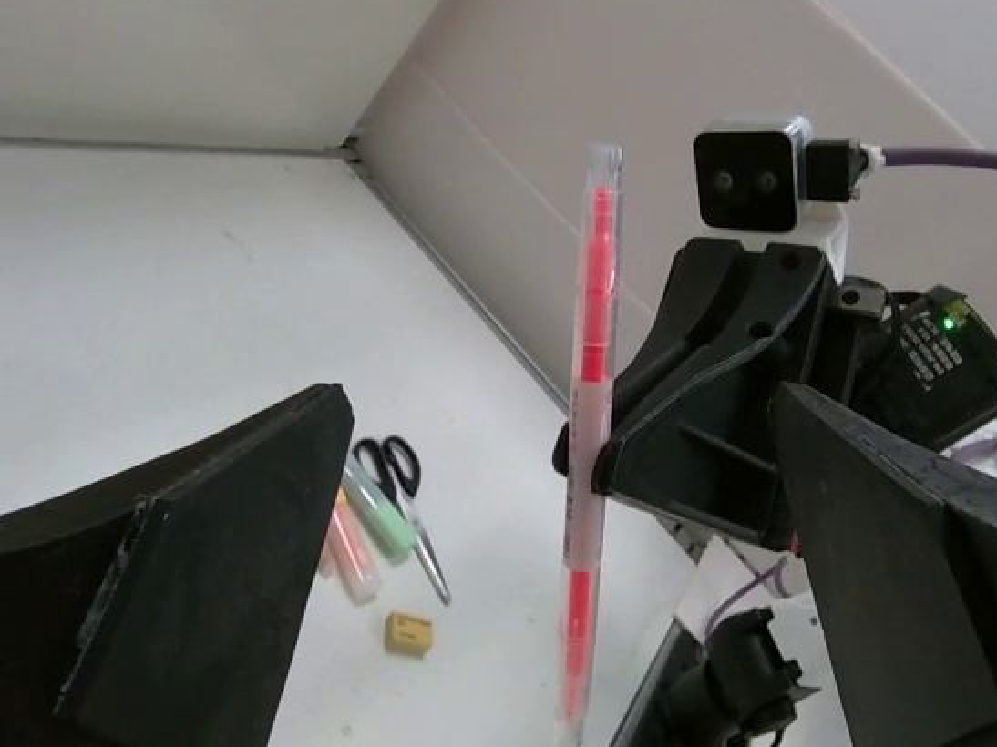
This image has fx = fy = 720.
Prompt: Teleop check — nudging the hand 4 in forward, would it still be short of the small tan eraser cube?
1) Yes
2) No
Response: 2) No

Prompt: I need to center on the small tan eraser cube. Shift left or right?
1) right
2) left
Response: 2) left

